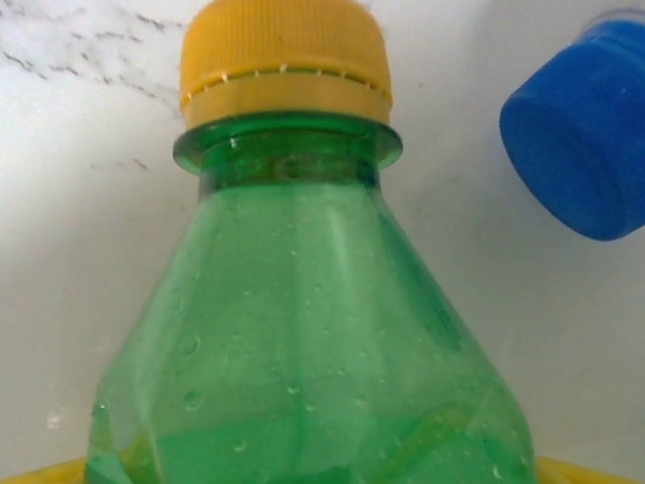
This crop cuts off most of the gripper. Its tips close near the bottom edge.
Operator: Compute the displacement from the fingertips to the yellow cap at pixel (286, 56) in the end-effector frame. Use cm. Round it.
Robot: 0 cm left, 7 cm up and 0 cm back
